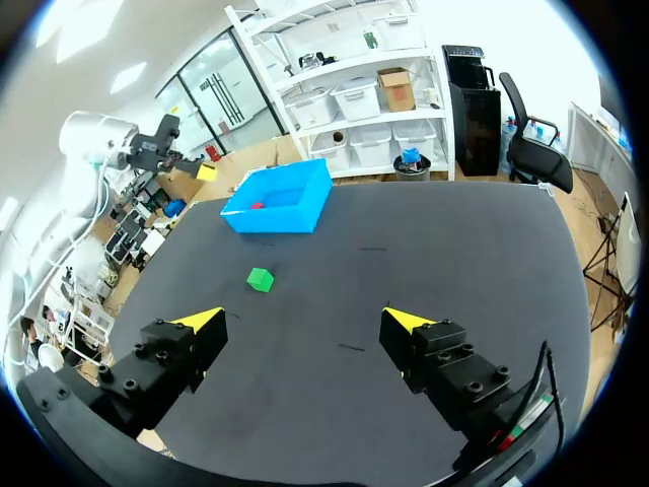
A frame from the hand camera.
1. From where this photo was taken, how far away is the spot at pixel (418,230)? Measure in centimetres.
32.5 centimetres.
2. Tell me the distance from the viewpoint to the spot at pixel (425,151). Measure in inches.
49.0 inches.
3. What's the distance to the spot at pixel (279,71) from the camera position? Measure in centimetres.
235.9 centimetres.
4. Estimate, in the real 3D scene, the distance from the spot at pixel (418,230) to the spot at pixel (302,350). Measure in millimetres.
258 millimetres.
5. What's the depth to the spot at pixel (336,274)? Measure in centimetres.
33.2 centimetres.
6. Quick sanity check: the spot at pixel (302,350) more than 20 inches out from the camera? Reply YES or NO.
NO.
